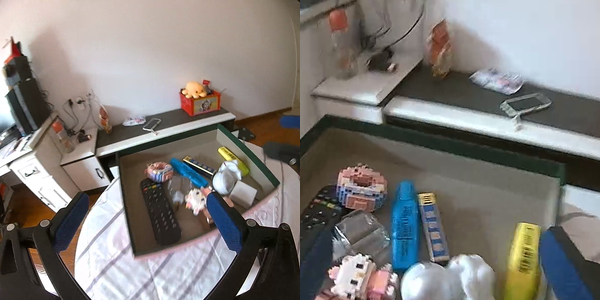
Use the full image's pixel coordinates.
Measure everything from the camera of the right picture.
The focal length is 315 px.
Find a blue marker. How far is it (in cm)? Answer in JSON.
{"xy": [405, 225], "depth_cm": 28.5}
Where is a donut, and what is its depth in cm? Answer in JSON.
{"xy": [362, 188], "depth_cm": 30.0}
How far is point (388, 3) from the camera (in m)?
1.16
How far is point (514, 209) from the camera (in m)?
0.32
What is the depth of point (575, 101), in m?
1.07
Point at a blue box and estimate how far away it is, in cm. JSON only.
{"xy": [433, 227], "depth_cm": 27.5}
